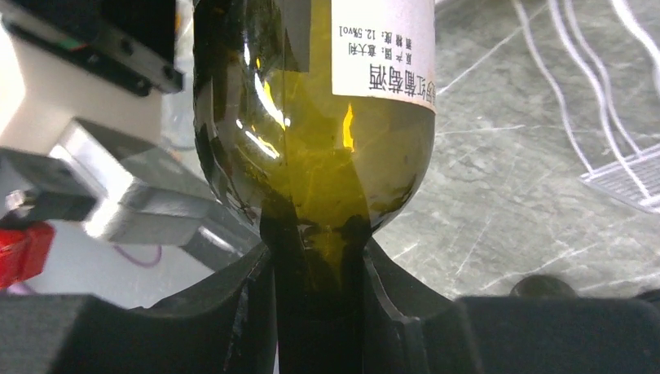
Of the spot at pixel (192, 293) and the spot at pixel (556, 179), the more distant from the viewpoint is the spot at pixel (556, 179).
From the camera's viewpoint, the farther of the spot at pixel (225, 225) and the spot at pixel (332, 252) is the spot at pixel (225, 225).
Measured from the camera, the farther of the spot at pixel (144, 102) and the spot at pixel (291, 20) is the spot at pixel (144, 102).
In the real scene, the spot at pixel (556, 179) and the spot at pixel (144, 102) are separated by 397 mm, point to point.
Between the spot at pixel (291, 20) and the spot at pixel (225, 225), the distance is 465 mm.
